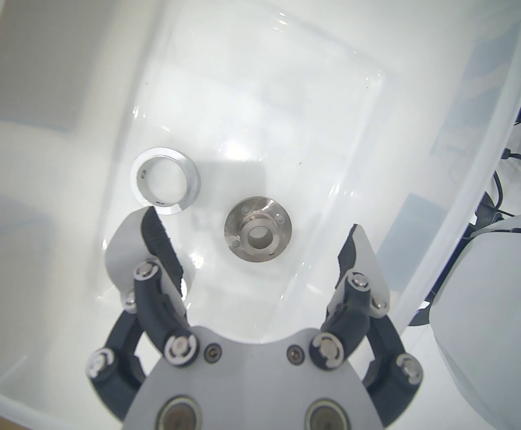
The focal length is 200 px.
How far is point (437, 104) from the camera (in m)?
0.154
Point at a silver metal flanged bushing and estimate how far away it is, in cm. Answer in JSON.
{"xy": [257, 226], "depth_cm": 14.9}
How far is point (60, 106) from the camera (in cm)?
13.8
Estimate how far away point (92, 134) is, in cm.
14.5
